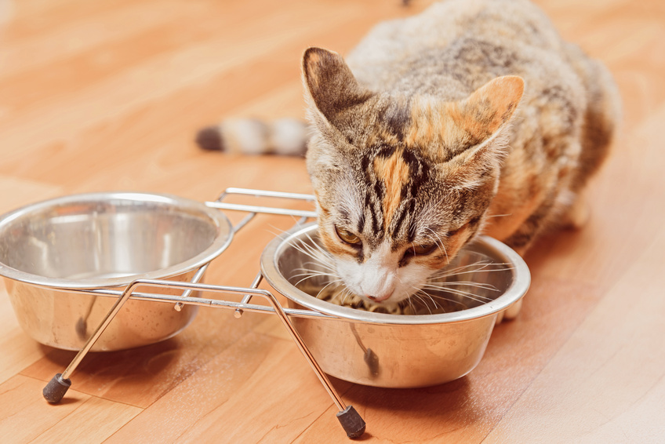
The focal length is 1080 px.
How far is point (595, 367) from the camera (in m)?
0.601
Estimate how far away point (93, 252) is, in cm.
64.5
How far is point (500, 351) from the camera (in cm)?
61.3
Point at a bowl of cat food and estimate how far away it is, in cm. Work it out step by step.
Location: (400, 328)
Endpoints: (266, 278), (517, 302)
Span in pixels = √((517 - 266)² + (302 - 278)²) = 252 px
Real span ≈ 12.7 cm
Depth = focal length × real span / span in pixels = 1080 × 12.7 / 252 = 54.4 cm
